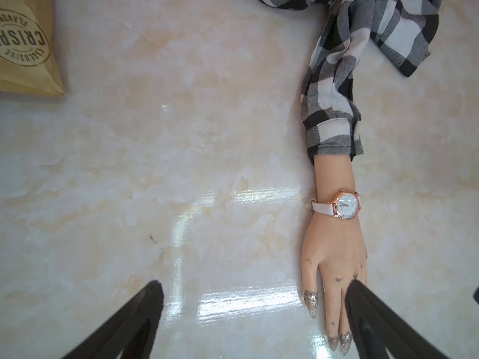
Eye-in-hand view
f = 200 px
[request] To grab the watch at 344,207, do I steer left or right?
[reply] right
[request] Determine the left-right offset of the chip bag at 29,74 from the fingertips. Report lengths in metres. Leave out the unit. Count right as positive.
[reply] -0.234
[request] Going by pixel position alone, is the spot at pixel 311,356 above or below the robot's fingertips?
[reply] below
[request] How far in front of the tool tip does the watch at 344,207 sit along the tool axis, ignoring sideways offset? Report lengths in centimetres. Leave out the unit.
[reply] 12.2
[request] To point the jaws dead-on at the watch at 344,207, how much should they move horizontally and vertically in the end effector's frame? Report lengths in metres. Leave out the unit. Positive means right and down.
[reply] [0.096, 0.041]
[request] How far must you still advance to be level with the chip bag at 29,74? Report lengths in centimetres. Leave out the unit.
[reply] 16.5
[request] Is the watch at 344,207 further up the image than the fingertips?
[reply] yes
